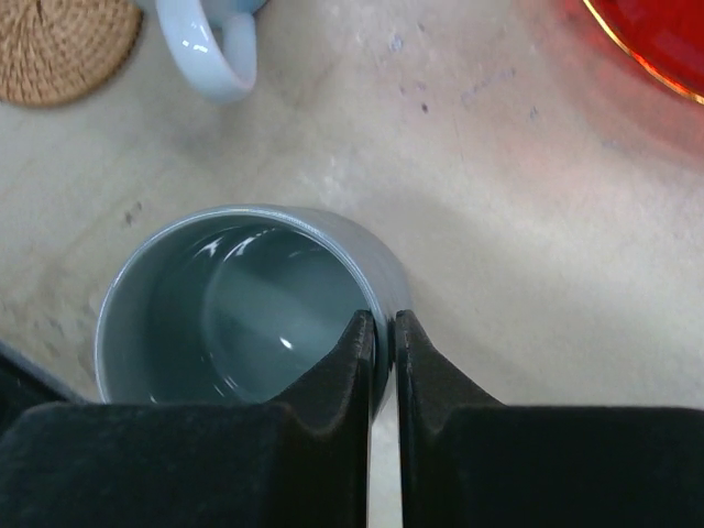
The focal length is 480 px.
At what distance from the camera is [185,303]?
0.585 ft

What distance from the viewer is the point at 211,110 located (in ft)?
0.768

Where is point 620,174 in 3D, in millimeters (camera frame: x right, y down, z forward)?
(121, -41, 206)

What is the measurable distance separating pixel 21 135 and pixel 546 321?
27.0 centimetres

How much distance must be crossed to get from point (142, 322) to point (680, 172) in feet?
0.749

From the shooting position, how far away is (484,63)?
21.5 cm

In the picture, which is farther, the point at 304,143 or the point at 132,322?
the point at 304,143

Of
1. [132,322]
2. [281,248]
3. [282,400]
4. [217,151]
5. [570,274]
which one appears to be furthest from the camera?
[217,151]

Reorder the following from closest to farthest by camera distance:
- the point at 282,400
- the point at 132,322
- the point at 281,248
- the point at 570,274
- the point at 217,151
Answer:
the point at 282,400, the point at 132,322, the point at 281,248, the point at 570,274, the point at 217,151

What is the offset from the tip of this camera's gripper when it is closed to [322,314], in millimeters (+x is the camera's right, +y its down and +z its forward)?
(-21, 2, 39)

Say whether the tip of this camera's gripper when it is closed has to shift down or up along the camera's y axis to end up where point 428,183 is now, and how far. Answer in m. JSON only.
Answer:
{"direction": "up", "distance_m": 0.055}

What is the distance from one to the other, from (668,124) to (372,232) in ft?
0.465

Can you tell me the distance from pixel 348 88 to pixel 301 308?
0.351 feet

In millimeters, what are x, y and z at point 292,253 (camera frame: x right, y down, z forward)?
(-23, -4, 187)

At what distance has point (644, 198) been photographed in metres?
0.205

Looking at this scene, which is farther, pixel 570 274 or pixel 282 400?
pixel 570 274

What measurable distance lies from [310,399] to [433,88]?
0.178 meters

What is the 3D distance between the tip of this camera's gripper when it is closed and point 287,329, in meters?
0.053

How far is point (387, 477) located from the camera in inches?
4.52

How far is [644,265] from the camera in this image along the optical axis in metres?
0.205

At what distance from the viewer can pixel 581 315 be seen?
0.688 ft

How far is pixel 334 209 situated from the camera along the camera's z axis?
0.741ft

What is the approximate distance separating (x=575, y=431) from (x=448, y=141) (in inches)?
7.88

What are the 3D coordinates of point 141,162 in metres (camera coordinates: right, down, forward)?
(-0.101, -0.049, 0.240)

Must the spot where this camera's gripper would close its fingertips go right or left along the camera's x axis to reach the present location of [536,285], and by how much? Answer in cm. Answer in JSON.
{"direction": "right", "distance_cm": 7.4}

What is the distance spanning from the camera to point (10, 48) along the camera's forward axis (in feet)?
0.794

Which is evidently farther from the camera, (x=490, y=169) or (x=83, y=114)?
(x=83, y=114)
